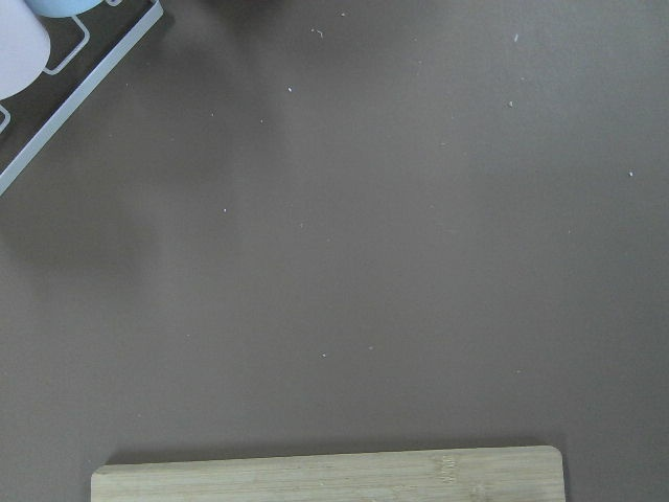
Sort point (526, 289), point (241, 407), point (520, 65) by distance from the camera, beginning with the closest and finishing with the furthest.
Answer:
1. point (241, 407)
2. point (526, 289)
3. point (520, 65)

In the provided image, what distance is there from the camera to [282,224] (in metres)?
0.380

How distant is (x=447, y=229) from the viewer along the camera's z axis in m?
0.387

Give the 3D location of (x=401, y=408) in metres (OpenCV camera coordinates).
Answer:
(0.050, 0.116, 0.366)

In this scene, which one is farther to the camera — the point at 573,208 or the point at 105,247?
the point at 573,208

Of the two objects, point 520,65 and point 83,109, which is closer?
point 83,109

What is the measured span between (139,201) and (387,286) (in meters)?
0.203

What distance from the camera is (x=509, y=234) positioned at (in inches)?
15.30

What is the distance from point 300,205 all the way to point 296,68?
0.115 meters

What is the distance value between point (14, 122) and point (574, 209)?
448 mm

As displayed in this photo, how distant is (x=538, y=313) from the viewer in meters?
0.382

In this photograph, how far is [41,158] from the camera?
0.377 m

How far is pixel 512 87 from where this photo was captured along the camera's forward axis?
40.6 cm

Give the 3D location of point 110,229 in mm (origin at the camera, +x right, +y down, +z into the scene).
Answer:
(-172, -19, 372)

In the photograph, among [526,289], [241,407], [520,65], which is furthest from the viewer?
[520,65]

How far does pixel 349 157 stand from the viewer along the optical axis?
0.390 meters

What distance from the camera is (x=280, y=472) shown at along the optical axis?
33.9cm

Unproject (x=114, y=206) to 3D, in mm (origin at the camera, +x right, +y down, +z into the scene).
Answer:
(-170, -37, 375)

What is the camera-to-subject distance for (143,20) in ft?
1.269

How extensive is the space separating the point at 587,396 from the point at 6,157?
484 millimetres

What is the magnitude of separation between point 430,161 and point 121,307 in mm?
265

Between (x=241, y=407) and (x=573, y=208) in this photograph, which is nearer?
(x=241, y=407)

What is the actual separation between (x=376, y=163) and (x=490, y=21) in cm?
16.1
